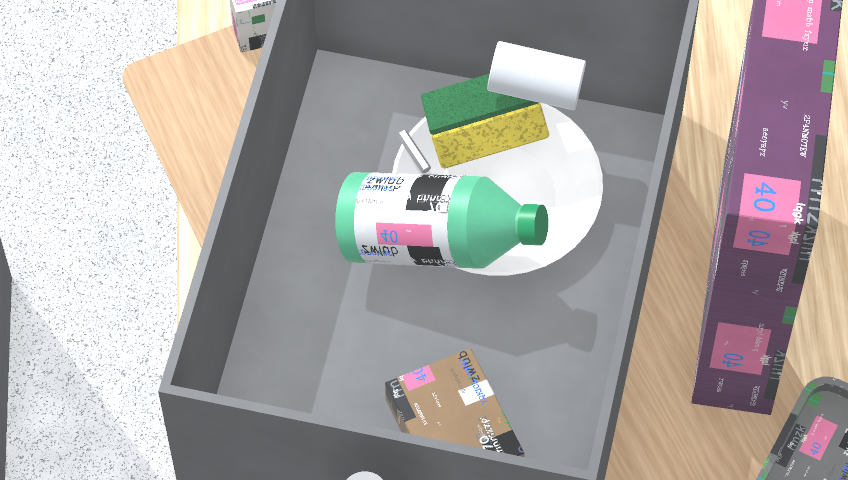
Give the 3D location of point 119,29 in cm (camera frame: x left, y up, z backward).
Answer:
(35.7, 24.7, -319.7)

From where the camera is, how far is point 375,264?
2.07 metres

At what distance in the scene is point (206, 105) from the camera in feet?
7.04

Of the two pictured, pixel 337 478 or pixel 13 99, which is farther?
pixel 13 99

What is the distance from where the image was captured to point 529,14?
2057 millimetres

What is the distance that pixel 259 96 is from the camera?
6.425ft

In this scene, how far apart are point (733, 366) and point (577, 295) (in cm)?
15.7

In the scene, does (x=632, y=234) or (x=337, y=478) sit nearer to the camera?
(x=337, y=478)

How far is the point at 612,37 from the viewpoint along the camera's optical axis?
2.06 meters

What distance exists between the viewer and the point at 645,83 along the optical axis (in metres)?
2.10

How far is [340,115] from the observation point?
2.14 m

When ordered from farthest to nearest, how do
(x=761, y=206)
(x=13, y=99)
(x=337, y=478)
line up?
(x=13, y=99) > (x=337, y=478) > (x=761, y=206)

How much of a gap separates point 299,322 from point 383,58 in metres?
0.24

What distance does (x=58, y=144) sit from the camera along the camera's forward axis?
3.12 m

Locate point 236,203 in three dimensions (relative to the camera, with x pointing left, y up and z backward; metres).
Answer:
(0.134, 0.026, -1.950)

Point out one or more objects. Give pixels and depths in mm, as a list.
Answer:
- cylinder (536, 75): 2010 mm
- bottle (432, 220): 1980 mm

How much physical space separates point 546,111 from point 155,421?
38.17 inches

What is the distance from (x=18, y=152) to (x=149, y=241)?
19.4 cm
